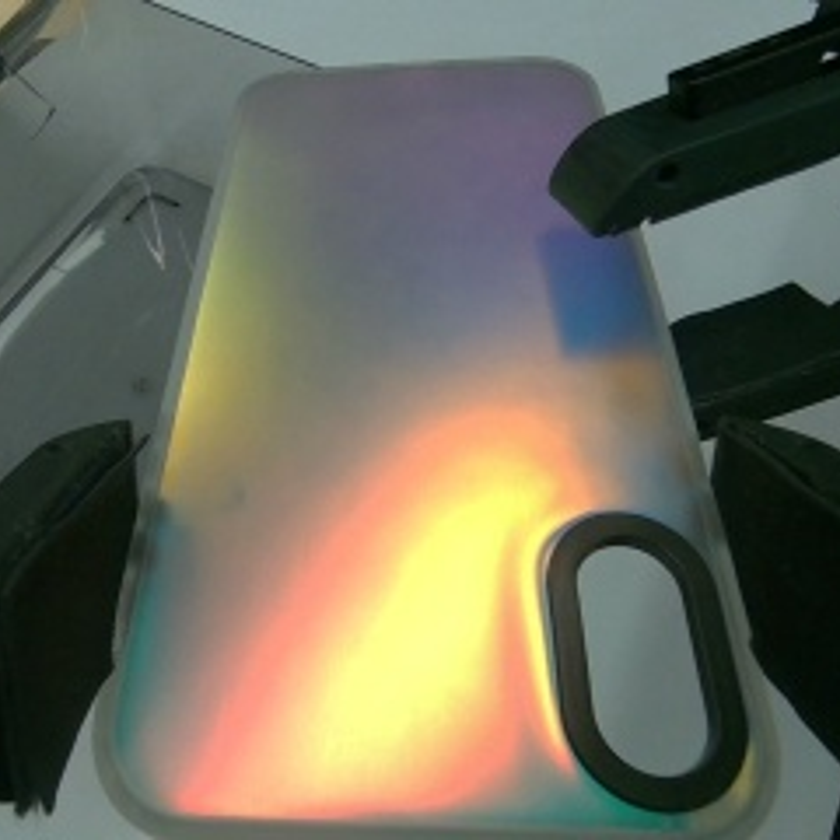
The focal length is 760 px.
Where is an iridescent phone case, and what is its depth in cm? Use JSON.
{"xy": [425, 446], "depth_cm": 8.9}
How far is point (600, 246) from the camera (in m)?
0.107
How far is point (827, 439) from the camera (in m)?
0.324
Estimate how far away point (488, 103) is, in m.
0.139
